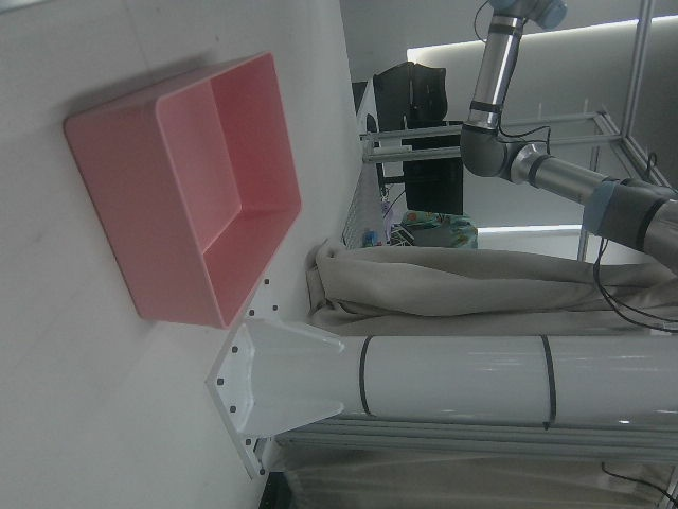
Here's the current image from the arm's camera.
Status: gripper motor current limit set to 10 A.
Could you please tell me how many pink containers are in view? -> One pink container.
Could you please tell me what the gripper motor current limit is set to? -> The gripper motor current limit is set to 10 A.
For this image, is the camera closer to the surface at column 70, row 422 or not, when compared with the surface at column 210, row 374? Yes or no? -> yes
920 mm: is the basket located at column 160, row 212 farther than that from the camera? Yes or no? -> no
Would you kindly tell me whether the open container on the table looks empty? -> Yes, the open container on the table looks empty.
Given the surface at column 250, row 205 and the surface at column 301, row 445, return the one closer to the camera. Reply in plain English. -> The surface at column 250, row 205 is nearer the lens.
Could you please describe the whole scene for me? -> The view is turned on its side and shows an open pink container on a pale, smooth surface, next to a white column with a flared base. Behind it are a silver jointed robot arm, metal framing and a hanging greyish-beige curtain. Some dark items and clutter are visible farther back.
